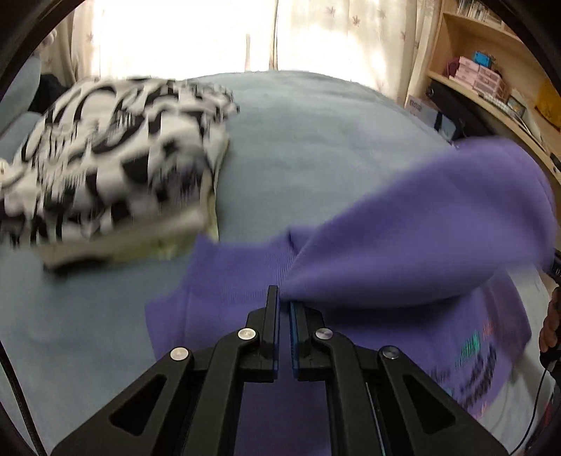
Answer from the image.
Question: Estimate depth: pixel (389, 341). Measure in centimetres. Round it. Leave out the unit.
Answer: 15

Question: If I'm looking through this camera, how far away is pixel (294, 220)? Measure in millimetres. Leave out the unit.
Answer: 241

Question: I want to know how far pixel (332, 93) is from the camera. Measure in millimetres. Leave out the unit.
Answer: 593

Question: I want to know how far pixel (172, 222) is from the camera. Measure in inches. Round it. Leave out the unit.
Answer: 7

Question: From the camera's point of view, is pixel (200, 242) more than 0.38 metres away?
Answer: No.

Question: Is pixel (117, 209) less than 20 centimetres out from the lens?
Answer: Yes.

